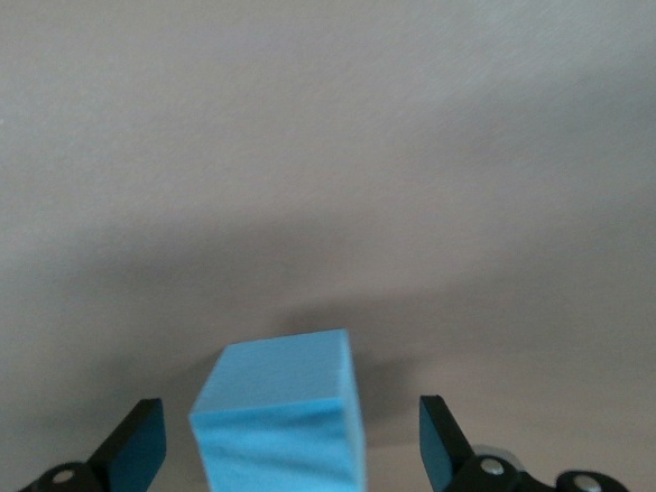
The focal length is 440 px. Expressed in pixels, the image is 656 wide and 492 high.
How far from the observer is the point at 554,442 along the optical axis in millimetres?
214

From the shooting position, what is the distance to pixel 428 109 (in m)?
0.181

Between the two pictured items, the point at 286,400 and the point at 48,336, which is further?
the point at 48,336

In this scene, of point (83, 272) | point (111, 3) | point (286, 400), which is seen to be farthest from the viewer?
point (83, 272)

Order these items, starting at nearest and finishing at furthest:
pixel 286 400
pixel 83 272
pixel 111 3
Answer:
1. pixel 286 400
2. pixel 111 3
3. pixel 83 272

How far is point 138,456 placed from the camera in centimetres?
12.7

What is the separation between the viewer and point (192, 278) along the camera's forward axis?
0.202 meters

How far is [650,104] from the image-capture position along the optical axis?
0.583ft

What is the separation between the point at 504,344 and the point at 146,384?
0.576ft

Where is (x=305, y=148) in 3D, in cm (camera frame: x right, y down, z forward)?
(-1.0, -4.2, 18.7)

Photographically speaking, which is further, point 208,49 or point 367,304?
point 367,304

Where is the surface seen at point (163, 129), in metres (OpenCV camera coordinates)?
(-0.072, -0.051, 0.187)

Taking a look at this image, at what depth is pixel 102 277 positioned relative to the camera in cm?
20.3

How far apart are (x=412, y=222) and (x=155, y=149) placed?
4.62 inches

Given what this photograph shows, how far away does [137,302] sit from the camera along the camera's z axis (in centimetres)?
20.5

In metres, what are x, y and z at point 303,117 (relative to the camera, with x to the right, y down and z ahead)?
(-0.010, -0.055, 0.184)

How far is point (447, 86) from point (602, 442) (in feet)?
0.612

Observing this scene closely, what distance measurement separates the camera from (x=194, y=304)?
205 millimetres

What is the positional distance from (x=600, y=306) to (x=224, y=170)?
0.180 metres

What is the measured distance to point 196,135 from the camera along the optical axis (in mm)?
187

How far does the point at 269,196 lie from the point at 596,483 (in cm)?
14.8

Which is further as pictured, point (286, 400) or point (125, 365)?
point (125, 365)
